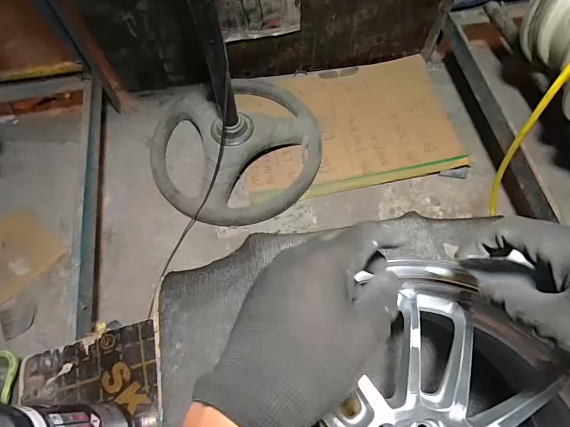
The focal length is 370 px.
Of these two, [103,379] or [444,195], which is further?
[444,195]

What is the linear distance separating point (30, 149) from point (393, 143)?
92.9 cm

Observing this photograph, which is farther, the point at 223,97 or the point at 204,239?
the point at 204,239

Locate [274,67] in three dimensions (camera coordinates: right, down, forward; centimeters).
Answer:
(-2.8, -39.6, 100.3)

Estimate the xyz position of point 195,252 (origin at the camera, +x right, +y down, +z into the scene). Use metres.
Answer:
(-0.194, 0.085, 0.804)

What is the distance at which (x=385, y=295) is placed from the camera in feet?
0.749

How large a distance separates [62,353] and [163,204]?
0.383 m

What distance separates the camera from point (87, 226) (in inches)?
26.96

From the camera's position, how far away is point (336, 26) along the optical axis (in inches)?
36.02

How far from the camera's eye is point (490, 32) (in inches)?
42.88

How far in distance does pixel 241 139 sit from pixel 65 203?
0.456m

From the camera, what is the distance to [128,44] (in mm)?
876

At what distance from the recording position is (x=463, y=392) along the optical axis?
33.3 centimetres

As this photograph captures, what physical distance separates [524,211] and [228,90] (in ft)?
2.246

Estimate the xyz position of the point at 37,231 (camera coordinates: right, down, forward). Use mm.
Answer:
(-576, 41, 862)

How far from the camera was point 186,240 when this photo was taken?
818mm

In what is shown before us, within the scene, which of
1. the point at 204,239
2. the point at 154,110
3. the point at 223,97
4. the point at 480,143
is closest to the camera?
the point at 223,97

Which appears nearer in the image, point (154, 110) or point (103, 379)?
point (103, 379)

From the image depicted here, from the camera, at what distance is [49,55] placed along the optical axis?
1.128m

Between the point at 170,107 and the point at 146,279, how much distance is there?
477 mm

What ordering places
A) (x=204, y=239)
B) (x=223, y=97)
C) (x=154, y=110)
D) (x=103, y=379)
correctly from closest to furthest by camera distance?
(x=103, y=379), (x=223, y=97), (x=204, y=239), (x=154, y=110)

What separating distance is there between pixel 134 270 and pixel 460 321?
67.0 cm

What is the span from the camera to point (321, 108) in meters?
0.982
